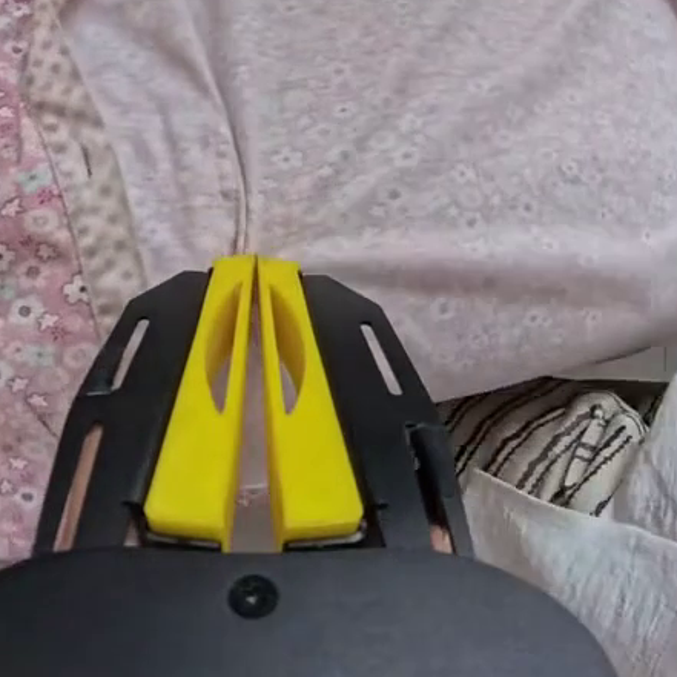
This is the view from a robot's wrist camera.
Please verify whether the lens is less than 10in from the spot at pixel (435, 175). Yes.
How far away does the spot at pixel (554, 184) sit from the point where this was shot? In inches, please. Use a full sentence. Judging by eye, the spot at pixel (554, 184) is 8.7in from the camera.
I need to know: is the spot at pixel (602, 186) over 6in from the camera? Yes.
